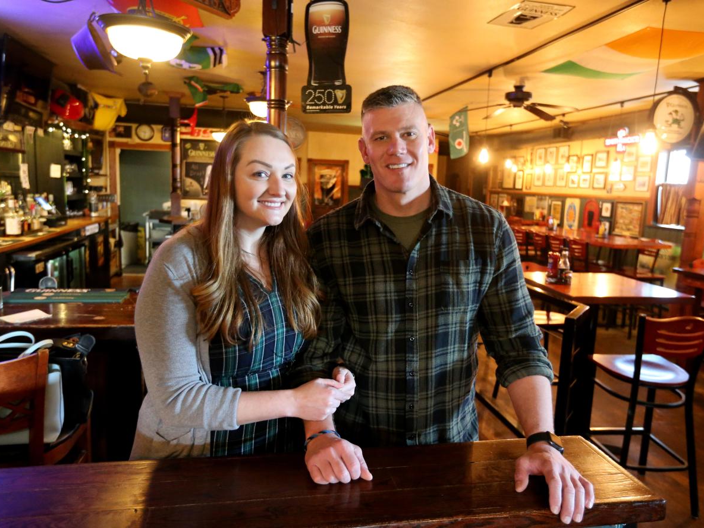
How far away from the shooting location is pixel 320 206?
11861 millimetres

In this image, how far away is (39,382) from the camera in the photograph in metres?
1.79

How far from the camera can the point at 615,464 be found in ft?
4.30

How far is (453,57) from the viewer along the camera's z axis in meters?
5.59

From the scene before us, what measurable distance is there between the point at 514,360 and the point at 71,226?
6762mm

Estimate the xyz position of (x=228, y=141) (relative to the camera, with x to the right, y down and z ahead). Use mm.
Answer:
(-356, -351, 1440)

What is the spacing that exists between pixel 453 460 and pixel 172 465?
2.33 ft

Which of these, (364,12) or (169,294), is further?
(364,12)

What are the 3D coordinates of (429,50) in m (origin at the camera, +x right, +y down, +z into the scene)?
(0.83, -2.28, 5.35)

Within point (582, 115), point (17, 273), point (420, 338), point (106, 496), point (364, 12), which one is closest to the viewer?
point (106, 496)

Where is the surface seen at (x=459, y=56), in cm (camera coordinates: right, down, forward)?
(119, -229, 555)

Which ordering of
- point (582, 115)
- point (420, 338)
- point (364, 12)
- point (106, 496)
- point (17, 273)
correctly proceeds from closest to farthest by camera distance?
point (106, 496)
point (420, 338)
point (364, 12)
point (17, 273)
point (582, 115)

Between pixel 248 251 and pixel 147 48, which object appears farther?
pixel 147 48

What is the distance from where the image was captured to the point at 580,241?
734 cm

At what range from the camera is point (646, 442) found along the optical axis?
308 cm

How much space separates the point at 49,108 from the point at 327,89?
17.7 feet

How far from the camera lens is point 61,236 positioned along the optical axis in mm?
6482

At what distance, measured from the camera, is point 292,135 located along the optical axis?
532cm

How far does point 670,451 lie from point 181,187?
970 centimetres

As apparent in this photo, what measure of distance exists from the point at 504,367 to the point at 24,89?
6.61m

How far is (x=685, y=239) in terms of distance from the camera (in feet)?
20.7

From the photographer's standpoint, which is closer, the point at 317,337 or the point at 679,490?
the point at 317,337

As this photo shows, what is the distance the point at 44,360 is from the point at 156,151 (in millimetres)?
10885
